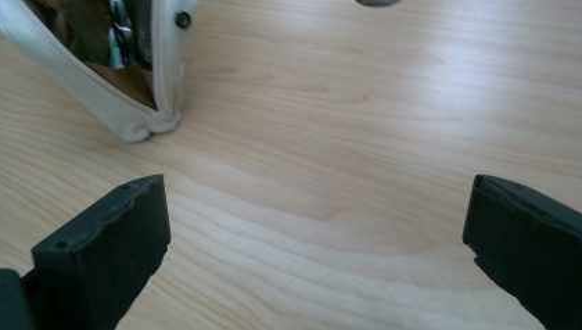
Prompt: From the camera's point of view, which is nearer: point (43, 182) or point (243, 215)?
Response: point (243, 215)

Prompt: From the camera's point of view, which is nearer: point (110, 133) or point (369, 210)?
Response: point (369, 210)

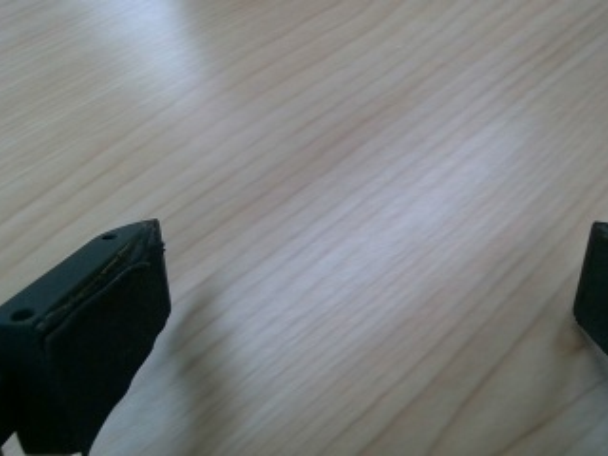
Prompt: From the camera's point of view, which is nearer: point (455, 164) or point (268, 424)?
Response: point (268, 424)

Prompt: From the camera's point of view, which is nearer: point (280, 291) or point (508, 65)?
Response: point (280, 291)

